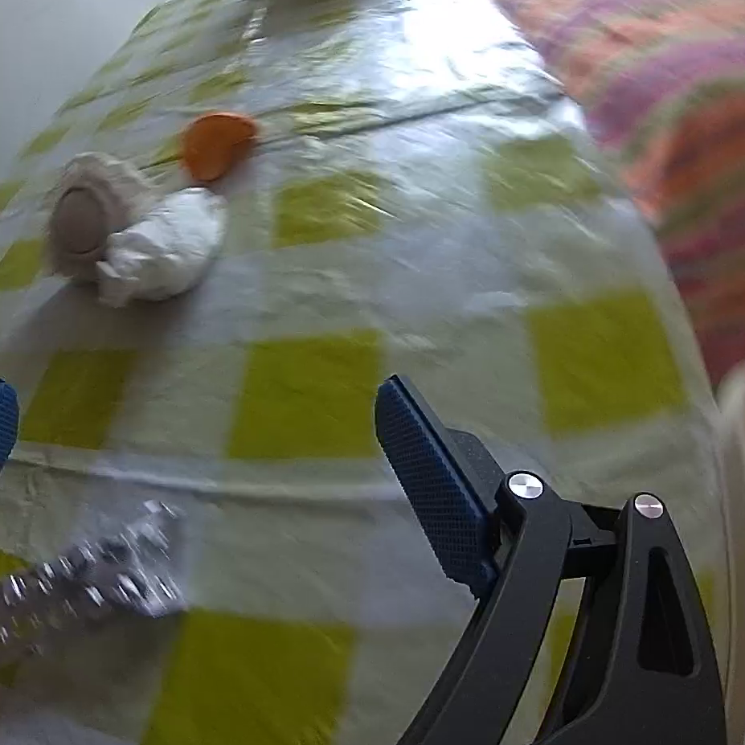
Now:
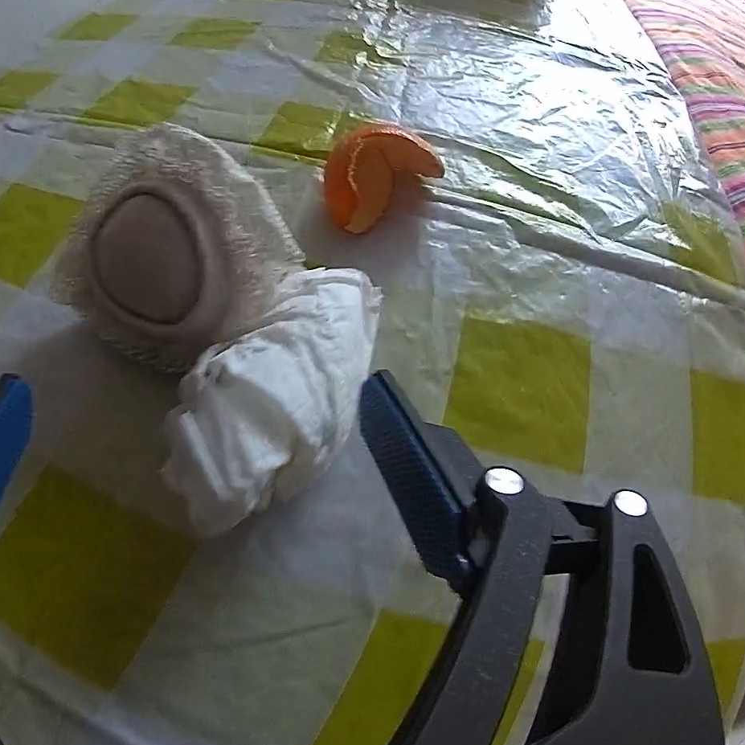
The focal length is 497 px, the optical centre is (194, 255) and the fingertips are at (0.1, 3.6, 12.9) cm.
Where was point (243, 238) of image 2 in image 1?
[121, 188]
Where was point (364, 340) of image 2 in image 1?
[201, 213]
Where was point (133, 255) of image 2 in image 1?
[70, 221]
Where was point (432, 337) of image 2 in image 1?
[260, 207]
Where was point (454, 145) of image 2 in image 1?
[279, 111]
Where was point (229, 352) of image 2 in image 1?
[117, 233]
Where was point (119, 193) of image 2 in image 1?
[60, 196]
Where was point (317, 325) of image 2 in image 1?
[165, 209]
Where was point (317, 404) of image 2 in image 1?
[166, 236]
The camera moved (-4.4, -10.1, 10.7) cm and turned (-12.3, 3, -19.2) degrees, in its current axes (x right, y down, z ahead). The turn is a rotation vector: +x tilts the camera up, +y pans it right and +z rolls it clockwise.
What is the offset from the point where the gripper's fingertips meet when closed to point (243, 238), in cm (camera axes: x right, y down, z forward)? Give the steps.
Match in image 1: (121, 188)
Lens distortion: small
With the camera's turn undone = (121, 188) rotated by (12.3, -3, 19.2) degrees = (136, 49)
Parallax in y = 49 - 238 = -189 px
Pixels from centre = 49 - 255 = -206 px
Depth = (focal length * move down - pixels from centre * move ahead) / parallax = (497 * (-10.1) - (-206) * 10.7) / (-189) = (-5019.7 - (-2204.2)) / (-189) = -2815.5 / (-189) = 14.9 cm
Right of the camera = (x - centre x) * depth / focal length = (243 - 194) * 14.9 / 497 = 1.5 cm
Down from the camera = (y - centre y) * depth / focal length = (238 - 255) * 14.9 / 497 = -0.5 cm
Offset = (right, down, depth) - fingertips = (1.5, -0.5, 14.9) - (0.1, 3.6, 12.9) = (1.4, -4.1, 2.0) cm
Between the fingers? no
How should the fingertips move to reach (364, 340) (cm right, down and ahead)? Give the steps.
Match in image 1: (201, 213)
Lens distortion: small
With the camera's turn undone = (201, 213) rotated by (12.3, -3, 19.2) degrees = (207, 104)
Parallax in y = 104 - 340 = -236 px
Pixels from centre = 104 - 255 = -151 px
Depth = (focal length * move down - pixels from centre * move ahead) / parallax = (497 * (-10.1) - (-151) * 10.7) / (-236) = (-5019.7 - (-1615.7)) / (-236) = -3404 / (-236) = 14.4 cm
Right of the camera: about 5.2 cm
Down from the camera: about 2.6 cm
Offset = (right, down, depth) - fingertips = (5.2, 2.6, 14.4) - (0.1, 3.6, 12.9) = (5.1, -1.0, 1.5) cm
Between the fingers? no
